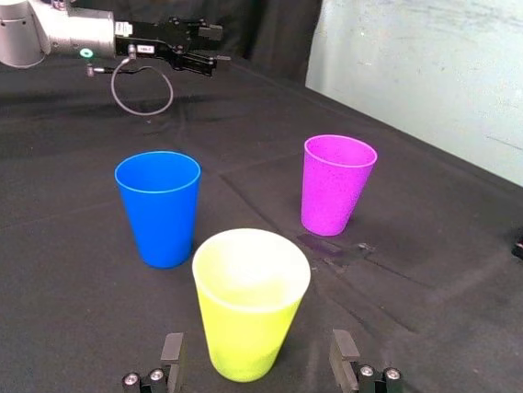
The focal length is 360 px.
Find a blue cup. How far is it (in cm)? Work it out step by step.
Pixel: (159, 183)
Endpoints: (151, 152), (186, 259)
Size in the image = sqrt((186 - 151)^2 + (259 - 152)^2) = 113 px
Actual size ≈ 9.4 cm
Distance = focal length * actual size / size in the image = 360 * 9.4 / 113 = 29.9 cm
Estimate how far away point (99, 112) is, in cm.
57.2
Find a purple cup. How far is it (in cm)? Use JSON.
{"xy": [340, 189], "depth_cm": 31.1}
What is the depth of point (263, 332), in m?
0.183
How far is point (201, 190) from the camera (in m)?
0.407
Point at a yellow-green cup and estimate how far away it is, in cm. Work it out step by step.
Pixel: (253, 275)
Endpoints: (243, 229), (270, 368)
Size in the image = sqrt((270 - 243)^2 + (368 - 229)^2) = 142 px
Actual size ≈ 9.0 cm
Distance = focal length * actual size / size in the image = 360 * 9.0 / 142 = 22.8 cm
